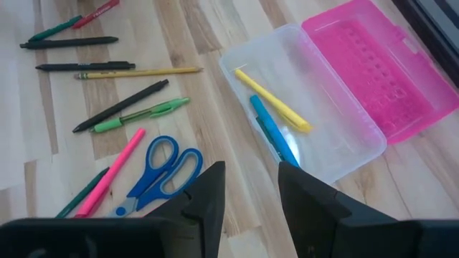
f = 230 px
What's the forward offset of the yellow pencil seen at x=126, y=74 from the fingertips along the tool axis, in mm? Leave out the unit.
255
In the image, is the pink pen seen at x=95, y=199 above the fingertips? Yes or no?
no
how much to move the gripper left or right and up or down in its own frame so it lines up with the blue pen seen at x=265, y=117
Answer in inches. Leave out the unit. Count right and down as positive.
1.5, 1.5
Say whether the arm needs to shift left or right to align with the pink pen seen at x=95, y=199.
left
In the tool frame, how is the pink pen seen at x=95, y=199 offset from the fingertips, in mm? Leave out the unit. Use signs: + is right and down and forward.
-175, 122, 138
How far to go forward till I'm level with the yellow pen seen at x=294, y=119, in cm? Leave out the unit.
20.6
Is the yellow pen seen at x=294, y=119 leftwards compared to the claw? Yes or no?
no
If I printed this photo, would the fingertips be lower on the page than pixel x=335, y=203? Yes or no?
no
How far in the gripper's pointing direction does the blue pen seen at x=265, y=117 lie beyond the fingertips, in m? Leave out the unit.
0.207
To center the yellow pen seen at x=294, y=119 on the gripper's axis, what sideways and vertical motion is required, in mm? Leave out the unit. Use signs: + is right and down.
76, 41
